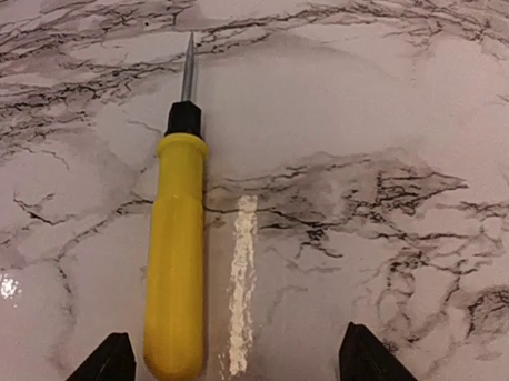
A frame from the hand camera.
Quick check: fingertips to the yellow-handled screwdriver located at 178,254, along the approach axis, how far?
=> 1in.
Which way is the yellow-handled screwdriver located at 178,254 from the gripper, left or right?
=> Left.
